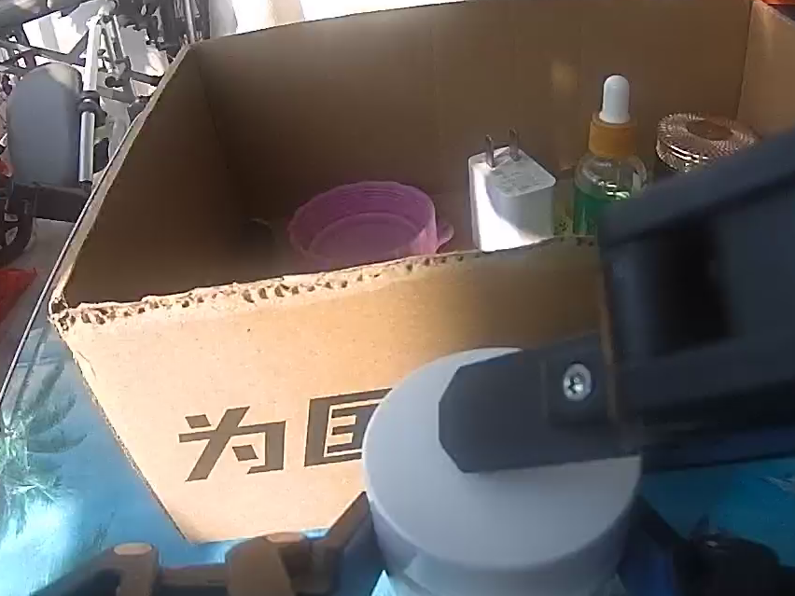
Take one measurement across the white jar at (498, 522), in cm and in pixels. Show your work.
Physical size ≈ 4.4 cm
Edge pixels: (374, 522), (626, 522)
Size in the image = 626 − 374 = 252 px
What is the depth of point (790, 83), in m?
0.34
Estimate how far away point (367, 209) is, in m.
0.37
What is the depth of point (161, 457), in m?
0.20
